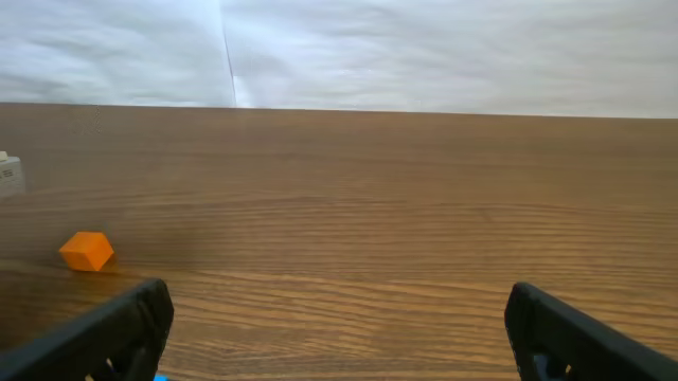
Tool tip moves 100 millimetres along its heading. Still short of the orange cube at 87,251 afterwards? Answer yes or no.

Yes

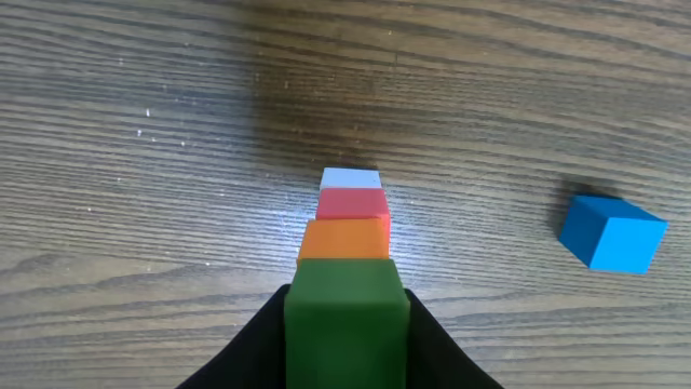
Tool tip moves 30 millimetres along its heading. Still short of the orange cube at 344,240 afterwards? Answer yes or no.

No

